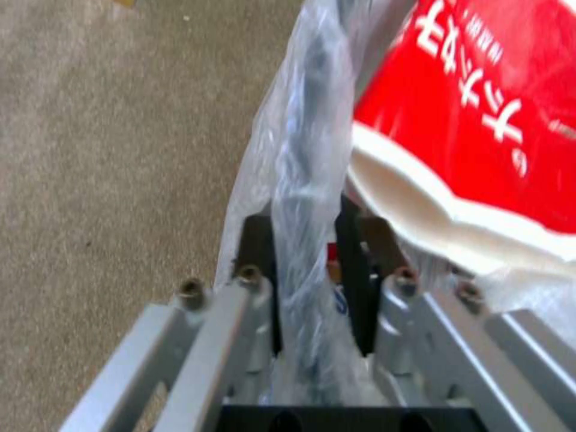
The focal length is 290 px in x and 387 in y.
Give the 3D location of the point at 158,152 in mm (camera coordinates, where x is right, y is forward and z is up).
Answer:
(-159, 359, 61)

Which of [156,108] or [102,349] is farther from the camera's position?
[156,108]

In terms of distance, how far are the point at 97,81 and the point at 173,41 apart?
0.346ft

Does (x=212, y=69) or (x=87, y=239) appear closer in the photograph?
(x=87, y=239)

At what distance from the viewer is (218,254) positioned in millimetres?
344

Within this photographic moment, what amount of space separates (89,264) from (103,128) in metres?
0.127

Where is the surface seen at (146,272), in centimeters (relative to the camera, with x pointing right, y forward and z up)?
(-15.6, 32.4, -4.4)

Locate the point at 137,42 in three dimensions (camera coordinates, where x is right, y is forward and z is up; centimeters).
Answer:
(-20.3, 39.2, 17.9)

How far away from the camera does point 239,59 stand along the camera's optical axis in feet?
1.378

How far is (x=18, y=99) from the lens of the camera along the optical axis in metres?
0.339

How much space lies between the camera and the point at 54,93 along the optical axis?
35.0cm

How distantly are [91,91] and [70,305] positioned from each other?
0.197 m

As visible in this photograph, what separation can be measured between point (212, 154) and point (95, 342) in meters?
0.202

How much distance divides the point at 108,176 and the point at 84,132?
52mm

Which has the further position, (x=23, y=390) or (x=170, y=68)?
(x=170, y=68)

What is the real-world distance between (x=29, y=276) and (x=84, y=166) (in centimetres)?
10.3

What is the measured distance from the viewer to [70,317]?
0.299 m

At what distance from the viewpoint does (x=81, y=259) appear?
0.314 metres

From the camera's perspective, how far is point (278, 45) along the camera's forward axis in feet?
1.448

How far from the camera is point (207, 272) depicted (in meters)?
0.337

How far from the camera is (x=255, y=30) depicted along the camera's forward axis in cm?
44.1
